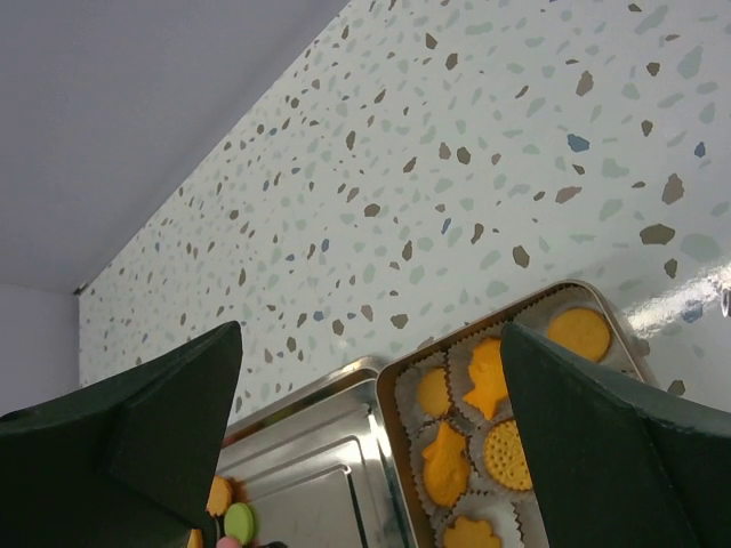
i need the depth for the spot at 75,335
Give it in centimeters.
Answer:
about 89 centimetres
What depth would a depth sensor at the camera report for the spot at 594,125 in centimeters?
Answer:
about 36 centimetres
am i right that the spot at 668,512 is further from camera than the spot at 470,87
Answer:
no
Would you say the spot at 318,376 sits under 24 centimetres away from the camera?
Answer:
no
Does the gap between the lens and the spot at 48,499 exceed 3 centimetres?
Answer:
yes
The spot at 251,18 is how far from the camera in centimeters?
Answer:
about 60 centimetres
